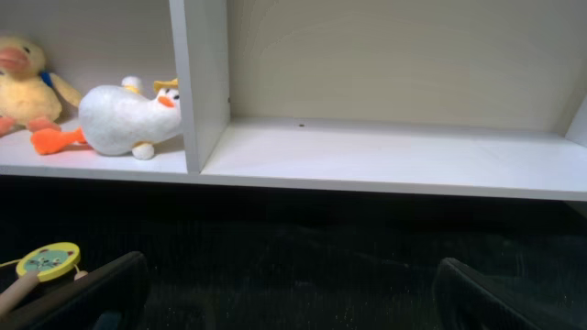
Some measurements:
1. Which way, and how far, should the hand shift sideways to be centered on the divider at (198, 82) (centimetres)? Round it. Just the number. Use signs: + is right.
-10
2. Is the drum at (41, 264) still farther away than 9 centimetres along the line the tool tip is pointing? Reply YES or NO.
YES
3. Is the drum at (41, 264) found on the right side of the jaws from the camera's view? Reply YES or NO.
NO
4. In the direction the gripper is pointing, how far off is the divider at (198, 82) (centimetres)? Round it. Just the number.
23
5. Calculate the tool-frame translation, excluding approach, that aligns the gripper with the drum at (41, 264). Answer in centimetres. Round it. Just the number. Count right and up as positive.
[-24, -14]
